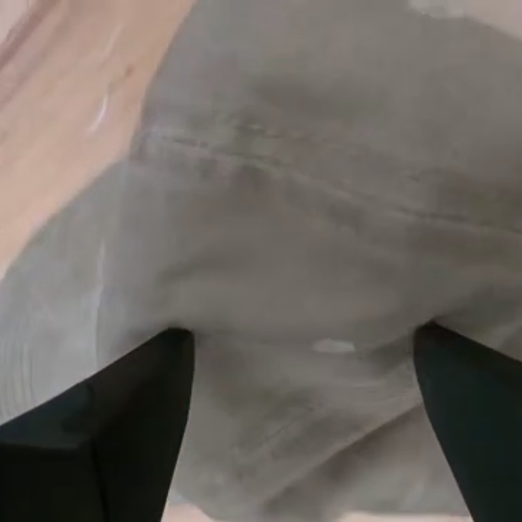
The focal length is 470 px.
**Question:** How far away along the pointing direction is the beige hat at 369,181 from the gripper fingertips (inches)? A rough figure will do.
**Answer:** 1in

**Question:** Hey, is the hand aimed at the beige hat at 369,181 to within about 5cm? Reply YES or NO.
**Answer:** YES

